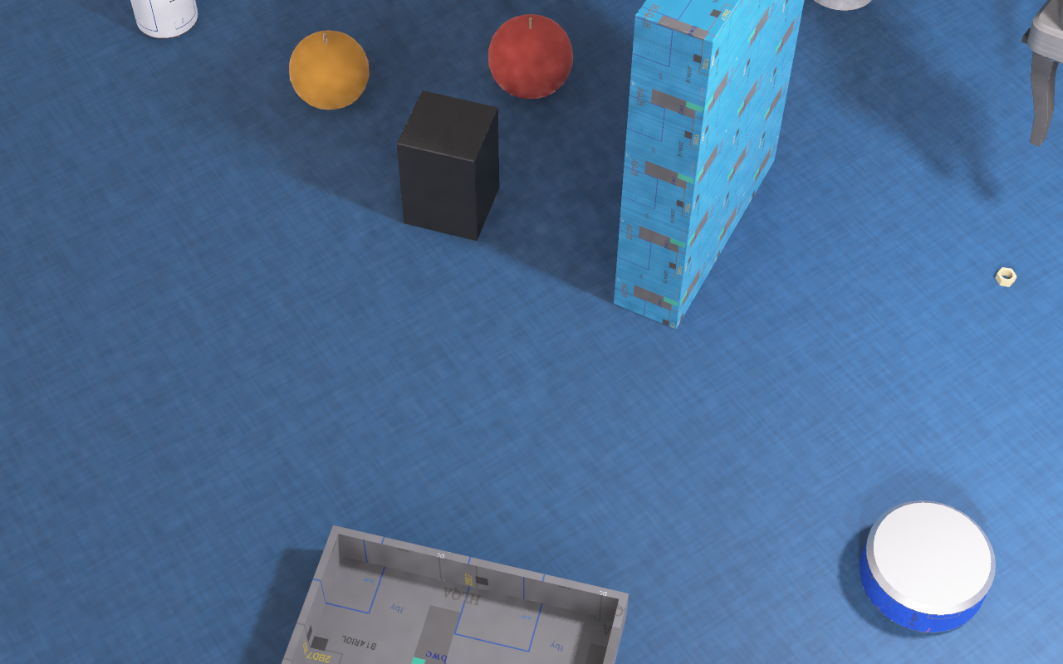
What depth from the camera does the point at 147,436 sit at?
1173mm

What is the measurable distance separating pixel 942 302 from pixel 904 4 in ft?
1.078

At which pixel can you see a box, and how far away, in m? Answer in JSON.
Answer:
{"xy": [697, 139], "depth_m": 1.062}

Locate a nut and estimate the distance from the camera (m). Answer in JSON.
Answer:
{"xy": [1006, 273], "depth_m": 1.260}

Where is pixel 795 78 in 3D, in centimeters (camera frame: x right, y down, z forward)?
(22.3, -21.5, 138.6)

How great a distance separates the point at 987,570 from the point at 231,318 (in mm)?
575

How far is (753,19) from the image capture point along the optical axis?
106.6 centimetres

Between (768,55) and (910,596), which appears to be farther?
(768,55)

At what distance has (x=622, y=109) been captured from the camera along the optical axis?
4.475ft

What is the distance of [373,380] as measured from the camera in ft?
3.945

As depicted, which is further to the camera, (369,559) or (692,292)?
(692,292)

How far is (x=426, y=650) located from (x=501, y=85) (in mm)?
498

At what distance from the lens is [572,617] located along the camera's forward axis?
3.569ft

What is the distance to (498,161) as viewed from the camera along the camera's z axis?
4.218 ft

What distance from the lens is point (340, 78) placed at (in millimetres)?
1319

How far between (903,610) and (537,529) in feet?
0.822

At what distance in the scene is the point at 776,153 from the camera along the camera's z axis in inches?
52.59

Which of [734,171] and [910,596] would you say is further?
[734,171]

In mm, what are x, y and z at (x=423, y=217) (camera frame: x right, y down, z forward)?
(-84, -89, 1276)
